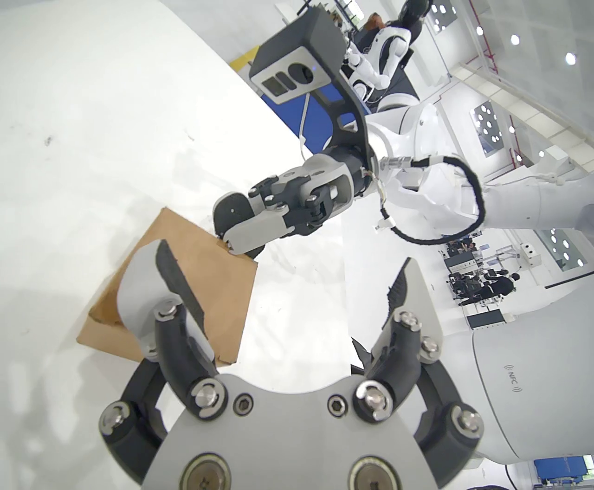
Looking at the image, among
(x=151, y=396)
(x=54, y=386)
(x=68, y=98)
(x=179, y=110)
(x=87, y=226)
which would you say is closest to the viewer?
(x=151, y=396)

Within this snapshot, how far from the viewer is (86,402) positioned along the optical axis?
0.133m

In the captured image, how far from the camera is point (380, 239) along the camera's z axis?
326.0cm

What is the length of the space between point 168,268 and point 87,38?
0.369m

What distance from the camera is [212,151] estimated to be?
0.325 m

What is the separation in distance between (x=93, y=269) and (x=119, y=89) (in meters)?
0.229

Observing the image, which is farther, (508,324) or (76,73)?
(508,324)

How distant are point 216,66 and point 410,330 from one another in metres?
0.570

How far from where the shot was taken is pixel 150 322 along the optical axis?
0.077m

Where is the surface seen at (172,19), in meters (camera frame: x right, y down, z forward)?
(-0.222, -0.441, 0.386)

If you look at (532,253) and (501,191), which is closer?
(501,191)

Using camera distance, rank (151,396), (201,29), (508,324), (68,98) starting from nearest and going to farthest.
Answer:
(151,396) → (68,98) → (508,324) → (201,29)

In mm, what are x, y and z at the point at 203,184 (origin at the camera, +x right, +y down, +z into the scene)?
(-111, -86, 285)

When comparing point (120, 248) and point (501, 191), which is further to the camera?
point (501, 191)

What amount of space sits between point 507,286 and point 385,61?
4992 millimetres

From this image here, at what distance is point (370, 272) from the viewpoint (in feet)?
8.291

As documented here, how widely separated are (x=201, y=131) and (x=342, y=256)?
35.5 cm

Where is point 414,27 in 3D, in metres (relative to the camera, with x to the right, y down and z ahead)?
(0.997, -1.777, 1.613)

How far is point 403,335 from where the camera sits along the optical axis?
7.8cm

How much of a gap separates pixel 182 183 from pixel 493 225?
1.837 ft

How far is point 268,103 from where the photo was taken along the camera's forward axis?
0.971m

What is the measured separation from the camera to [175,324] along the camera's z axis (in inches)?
2.81

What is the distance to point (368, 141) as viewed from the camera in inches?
8.16
